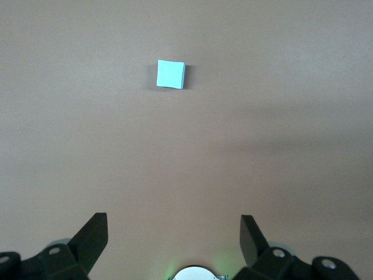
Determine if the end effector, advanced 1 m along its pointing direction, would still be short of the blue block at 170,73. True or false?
False

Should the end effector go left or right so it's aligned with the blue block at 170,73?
Left, that's it.

